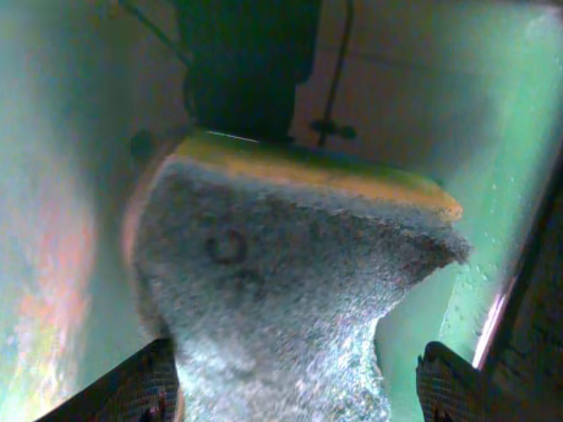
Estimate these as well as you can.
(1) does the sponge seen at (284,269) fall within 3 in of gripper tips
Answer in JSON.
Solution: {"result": true}
